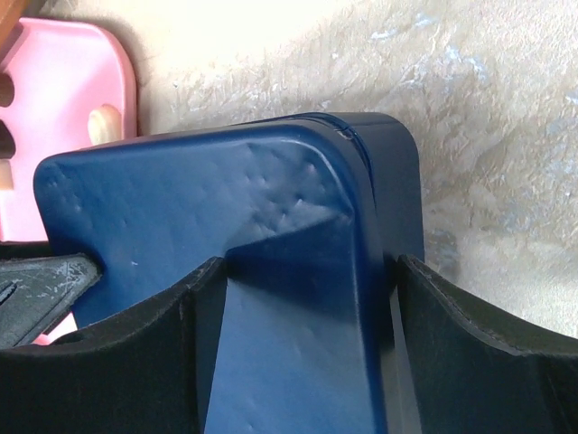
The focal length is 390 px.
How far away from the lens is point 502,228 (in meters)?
0.15

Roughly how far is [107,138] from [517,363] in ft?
0.88

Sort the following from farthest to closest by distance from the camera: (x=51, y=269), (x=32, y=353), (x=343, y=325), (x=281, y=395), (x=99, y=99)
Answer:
(x=99, y=99), (x=51, y=269), (x=281, y=395), (x=343, y=325), (x=32, y=353)

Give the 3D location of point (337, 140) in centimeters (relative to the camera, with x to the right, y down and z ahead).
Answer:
(1.5, -2.3, 12.0)

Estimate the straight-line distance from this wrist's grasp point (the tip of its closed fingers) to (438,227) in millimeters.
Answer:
61

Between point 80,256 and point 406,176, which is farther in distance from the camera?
point 80,256

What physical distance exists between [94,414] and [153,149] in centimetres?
11.3

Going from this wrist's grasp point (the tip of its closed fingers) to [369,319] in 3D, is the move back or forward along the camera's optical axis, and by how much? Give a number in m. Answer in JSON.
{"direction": "back", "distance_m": 0.027}

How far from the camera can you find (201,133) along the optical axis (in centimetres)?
14.7

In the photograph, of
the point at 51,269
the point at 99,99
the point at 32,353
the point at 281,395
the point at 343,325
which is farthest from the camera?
the point at 99,99

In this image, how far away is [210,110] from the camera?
8.77 inches

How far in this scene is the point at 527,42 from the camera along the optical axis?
0.13 m

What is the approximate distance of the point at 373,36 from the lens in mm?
163

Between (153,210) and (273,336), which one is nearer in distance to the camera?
(273,336)

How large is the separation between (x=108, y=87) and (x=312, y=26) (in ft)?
0.50

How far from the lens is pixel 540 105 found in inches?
5.32

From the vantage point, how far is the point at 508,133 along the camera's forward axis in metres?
0.14

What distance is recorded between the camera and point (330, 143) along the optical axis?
4.65 inches

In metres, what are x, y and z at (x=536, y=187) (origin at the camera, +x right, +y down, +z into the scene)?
(0.095, -0.011, 0.142)

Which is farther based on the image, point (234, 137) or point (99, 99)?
point (99, 99)

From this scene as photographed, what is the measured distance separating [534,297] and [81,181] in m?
0.20

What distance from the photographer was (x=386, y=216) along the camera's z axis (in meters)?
0.13

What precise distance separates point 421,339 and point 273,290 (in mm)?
53

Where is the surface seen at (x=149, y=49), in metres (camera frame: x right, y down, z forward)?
(-0.082, -0.099, 0.238)

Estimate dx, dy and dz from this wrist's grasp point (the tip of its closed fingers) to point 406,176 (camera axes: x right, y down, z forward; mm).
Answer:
(37, -34, 3)

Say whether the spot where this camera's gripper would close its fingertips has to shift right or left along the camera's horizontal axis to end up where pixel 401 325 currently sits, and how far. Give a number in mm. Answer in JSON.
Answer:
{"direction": "right", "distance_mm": 31}

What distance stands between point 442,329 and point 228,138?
0.09 metres
